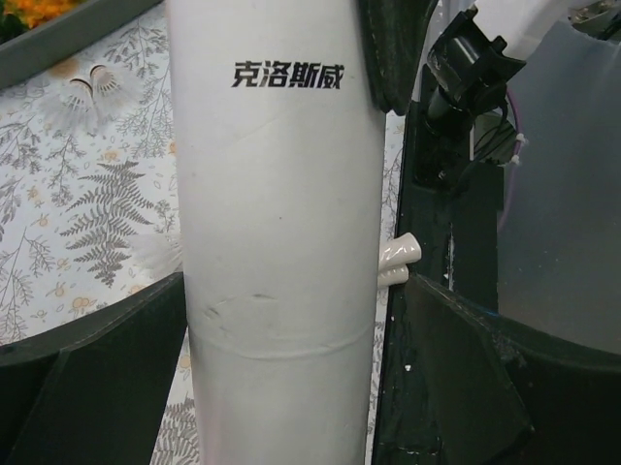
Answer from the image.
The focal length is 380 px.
### If you measured from the camera, would the surface at (34, 433) or the surface at (33, 315) be closer? Tell me briefly.
The surface at (34, 433).

### Estimate how far from the lens the surface at (223, 257) is. Round it. Tell me briefly.
4 inches.

### For this image, determine the depth of the surface at (478, 311). Round it. Tell me briefly.
4 inches or so.

### What depth does the camera see the surface at (596, 300) at? Round it. Tell me briefly.
17 inches, roughly.

### Based on this photo, what's the distance between the surface at (223, 257) and the surface at (596, 300)? Round it. Answer in a sentence.
My estimate is 19 inches.

### Tell me how far into the scene the surface at (590, 353) sits, measured from the camera. Round it. Tell me briefly.
About 3 inches from the camera.

